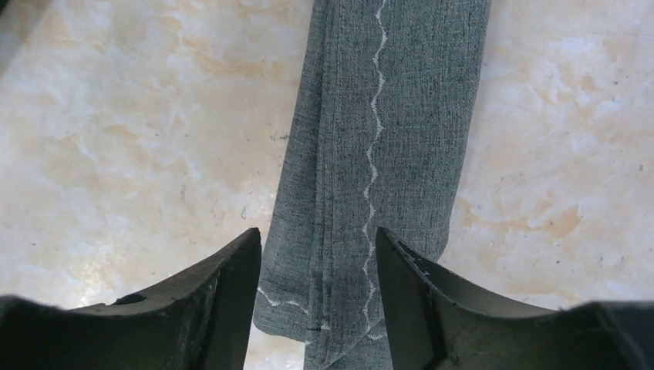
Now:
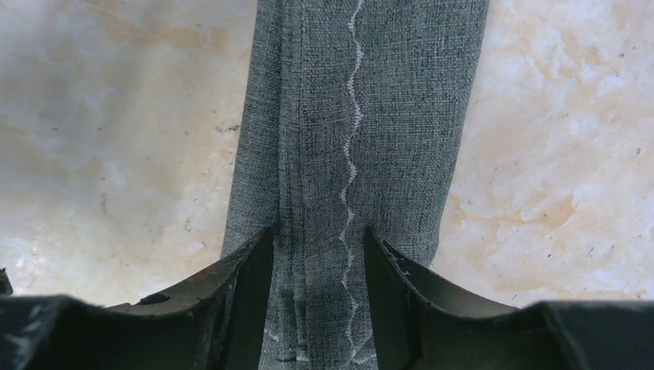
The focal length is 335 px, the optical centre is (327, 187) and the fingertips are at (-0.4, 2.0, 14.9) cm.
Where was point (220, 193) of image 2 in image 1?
[270, 189]
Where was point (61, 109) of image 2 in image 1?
[162, 120]
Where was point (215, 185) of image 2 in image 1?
[266, 182]
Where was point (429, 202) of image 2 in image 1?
[438, 201]
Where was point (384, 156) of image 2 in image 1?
[400, 161]
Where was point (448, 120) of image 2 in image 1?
[452, 132]
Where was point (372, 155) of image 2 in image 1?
[390, 160]
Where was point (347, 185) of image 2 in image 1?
[369, 184]
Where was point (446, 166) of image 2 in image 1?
[451, 170]
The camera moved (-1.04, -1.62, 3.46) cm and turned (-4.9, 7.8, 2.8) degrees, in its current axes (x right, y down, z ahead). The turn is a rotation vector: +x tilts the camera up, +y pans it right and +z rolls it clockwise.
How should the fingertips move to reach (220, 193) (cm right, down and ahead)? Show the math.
In image 1: (270, 189)
Lens distortion: small
Without the rotation = (270, 189) rotated by (4.9, -7.8, -2.8) degrees = (221, 164)
Disparity in y = 164 - 193 = -29 px
Pixels from centre = 164 - 187 = -23 px
Depth = (focal length · move down - pixels from centre · move ahead) / disparity = (335 · (-1.62) - (-23) · 3.46) / (-29) = (-542.7 - (-79.58)) / (-29) = -463.12 / (-29) = 16.0 cm
Right of the camera = (x - centre x) · depth / focal length = (220 - 327) · 16.0 / 335 = -5.1 cm
Down from the camera = (y - centre y) · depth / focal length = (193 - 187) · 16.0 / 335 = 0.3 cm
From the fingertips = (right, down, depth) - fingertips = (-5.1, 0.3, 16.0) - (-0.4, 2.0, 14.9) = (-4.7, -1.7, 1.1) cm
If I closed now, would that point be between the fingertips? no
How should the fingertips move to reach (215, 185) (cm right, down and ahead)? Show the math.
In image 1: (266, 182)
Lens distortion: small
Without the rotation = (266, 182) rotated by (4.9, -7.8, -2.8) degrees = (216, 157)
Disparity in y = 157 - 185 = -28 px
Pixels from centre = 157 - 187 = -30 px
Depth = (focal length · move down - pixels from centre · move ahead) / disparity = (335 · (-1.62) - (-30) · 3.46) / (-28) = (-542.7 - (-103.8)) / (-28) = -438.9 / (-28) = 15.7 cm
Right of the camera = (x - centre x) · depth / focal length = (215 - 327) · 15.7 / 335 = -5.2 cm
Down from the camera = (y - centre y) · depth / focal length = (185 - 187) · 15.7 / 335 = -0.1 cm
From the fingertips = (right, down, depth) - fingertips = (-5.2, -0.1, 15.7) - (-0.4, 2.0, 14.9) = (-4.8, -2.1, 0.8) cm
If I closed now, would that point be between the fingertips? no
